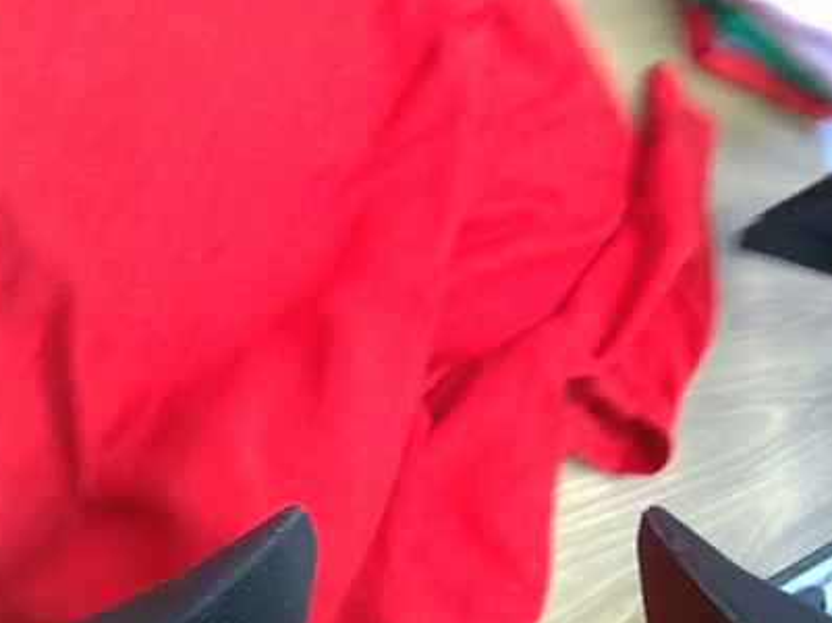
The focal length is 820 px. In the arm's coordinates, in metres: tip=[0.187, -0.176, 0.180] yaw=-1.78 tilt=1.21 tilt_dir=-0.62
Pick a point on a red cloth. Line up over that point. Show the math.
Red cloth: pixel (295, 214)
Where the gripper would land: (123, 536)
Offset right in the image ~ 0.062 m
Offset up in the image ~ 0.130 m
Image right, in the arm's axes = (cos(yaw), sin(yaw)) = (cos(-1.78), sin(-1.78)) = (-0.208, -0.978)
Image up, in the arm's axes = (-sin(yaw), cos(yaw)) = (0.978, -0.208)
Move = offset right * image right + offset up * image up = 0.062 * (-0.208, -0.978) + 0.130 * (0.978, -0.208) = (0.114, -0.088) m
New position = tip + move = (0.187, -0.176) + (0.114, -0.088) = (0.301, -0.264) m
Length of the move = sqrt(0.114**2 + (-0.088)**2) = 0.144 m
Lined up before moving (within 0.02 m)? 0.144 >= 0.02, so no
